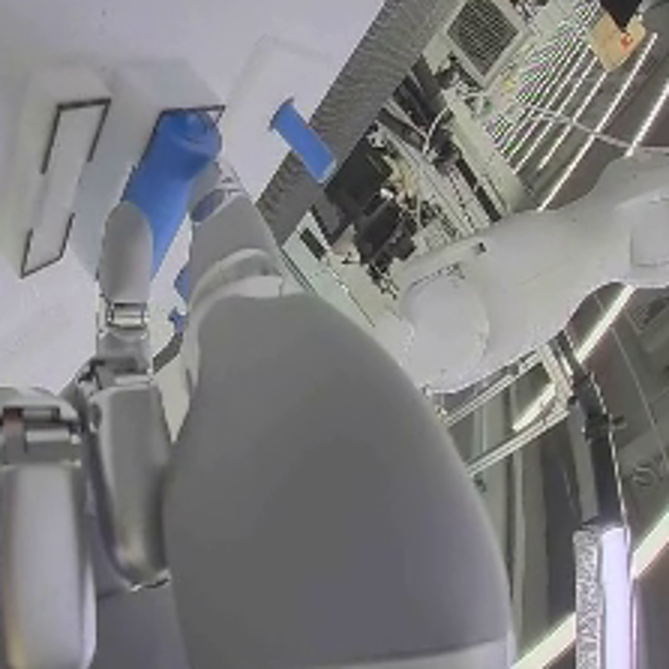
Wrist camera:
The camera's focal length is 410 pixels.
Give me the range from the camera to the point at (238, 4).
A) 131 mm
B) 207 mm
C) 328 mm
D) 521 mm
Answer: A
Tell me the distance between the camera and the point at (487, 331).
A) 841 mm
B) 1249 mm
C) 566 mm
D) 381 mm
Answer: D
depth of the point at (418, 34)
A) 489 mm
B) 872 mm
Answer: A
Distance between the point at (487, 331) and the point at (244, 37) please
A) 307 mm
B) 449 mm
C) 209 mm
D) 143 mm
Answer: A
Looking at this photo, what's the depth of the point at (493, 421)?
A) 2442 mm
B) 1418 mm
Answer: A
How far does the point at (82, 121) lie from the point of view of this shot?
A) 84 mm
B) 181 mm
Answer: A
What is the distance between the camera and the point at (325, 73)?
A) 272 mm
B) 503 mm
Answer: A
